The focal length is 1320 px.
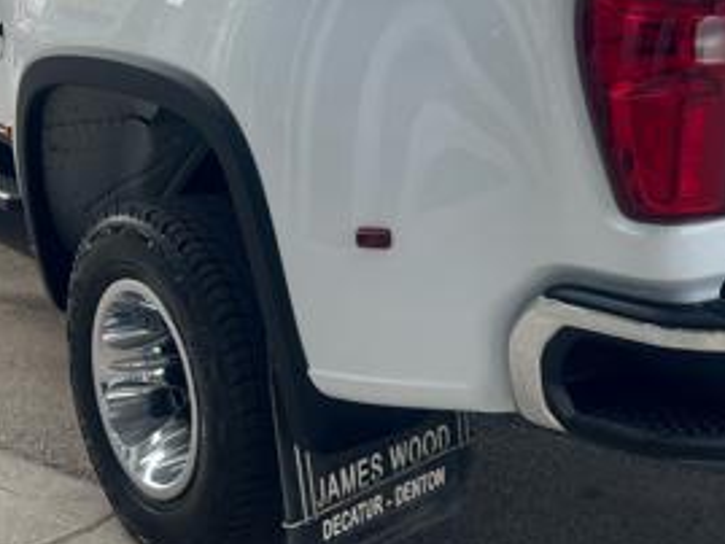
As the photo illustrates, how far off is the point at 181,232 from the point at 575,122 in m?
1.08

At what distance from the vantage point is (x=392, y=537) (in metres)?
2.81

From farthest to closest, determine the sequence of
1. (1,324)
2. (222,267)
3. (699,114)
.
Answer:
(1,324) → (222,267) → (699,114)

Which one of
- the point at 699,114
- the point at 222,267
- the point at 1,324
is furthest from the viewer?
the point at 1,324

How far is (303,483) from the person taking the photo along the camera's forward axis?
8.84 feet

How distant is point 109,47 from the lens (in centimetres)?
297

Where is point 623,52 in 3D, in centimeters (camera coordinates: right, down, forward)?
(41, -34, 202)

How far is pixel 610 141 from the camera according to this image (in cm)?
207

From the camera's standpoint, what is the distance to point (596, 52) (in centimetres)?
204

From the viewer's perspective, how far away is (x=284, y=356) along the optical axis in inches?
104

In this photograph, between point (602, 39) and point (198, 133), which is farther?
point (198, 133)

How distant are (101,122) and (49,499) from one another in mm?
1000

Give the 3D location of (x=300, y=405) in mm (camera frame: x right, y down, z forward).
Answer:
(-121, 262, 2656)

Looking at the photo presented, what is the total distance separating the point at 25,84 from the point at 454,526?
155 cm

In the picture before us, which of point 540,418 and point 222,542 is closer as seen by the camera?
point 540,418

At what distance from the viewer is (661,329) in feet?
6.76

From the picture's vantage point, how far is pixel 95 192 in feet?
11.6

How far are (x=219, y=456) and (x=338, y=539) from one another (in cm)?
32

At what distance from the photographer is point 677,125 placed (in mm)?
2026

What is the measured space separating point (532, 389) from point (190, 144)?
108cm

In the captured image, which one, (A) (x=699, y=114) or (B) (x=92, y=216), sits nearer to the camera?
(A) (x=699, y=114)

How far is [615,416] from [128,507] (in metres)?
1.43

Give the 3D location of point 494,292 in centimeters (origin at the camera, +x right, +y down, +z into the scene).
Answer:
(23, 3, 228)
